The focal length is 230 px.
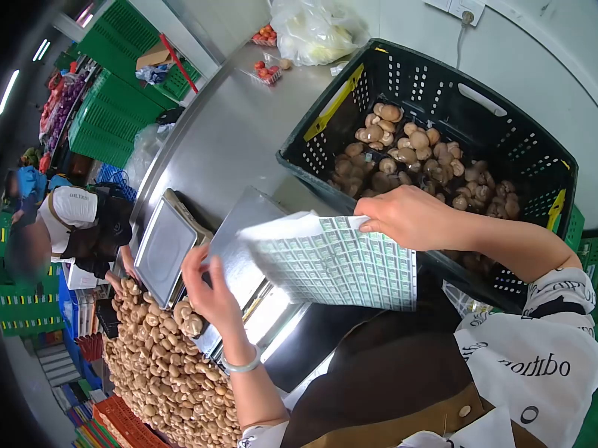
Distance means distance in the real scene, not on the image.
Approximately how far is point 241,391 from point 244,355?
3.15 inches

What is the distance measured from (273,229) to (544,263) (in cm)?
39.1

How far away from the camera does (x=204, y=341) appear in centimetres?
53.2

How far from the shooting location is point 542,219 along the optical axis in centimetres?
29.1

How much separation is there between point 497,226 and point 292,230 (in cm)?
25.9

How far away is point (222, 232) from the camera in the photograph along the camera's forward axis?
0.537 meters

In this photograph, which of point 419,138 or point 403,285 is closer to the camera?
point 403,285

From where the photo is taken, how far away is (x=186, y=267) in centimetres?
27.4

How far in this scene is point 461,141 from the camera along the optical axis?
0.486 metres

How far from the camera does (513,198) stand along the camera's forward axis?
0.390 meters

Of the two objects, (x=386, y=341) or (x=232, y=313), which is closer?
(x=232, y=313)

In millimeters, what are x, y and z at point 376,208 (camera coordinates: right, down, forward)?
(84, -17, 242)

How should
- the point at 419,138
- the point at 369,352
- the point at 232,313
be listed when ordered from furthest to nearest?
the point at 419,138
the point at 369,352
the point at 232,313

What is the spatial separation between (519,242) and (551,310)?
0.104 m

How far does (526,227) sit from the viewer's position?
6.86 inches

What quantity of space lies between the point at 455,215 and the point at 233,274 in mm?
472

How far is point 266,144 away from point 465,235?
64.5 centimetres

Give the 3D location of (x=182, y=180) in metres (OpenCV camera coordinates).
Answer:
(-0.450, -0.161, 0.789)

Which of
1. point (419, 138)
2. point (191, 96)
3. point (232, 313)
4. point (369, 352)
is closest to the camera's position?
point (232, 313)

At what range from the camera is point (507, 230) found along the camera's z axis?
0.612 feet

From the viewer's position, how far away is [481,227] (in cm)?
19.9

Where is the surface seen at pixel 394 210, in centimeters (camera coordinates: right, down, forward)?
(10.1, -1.4, 23.0)
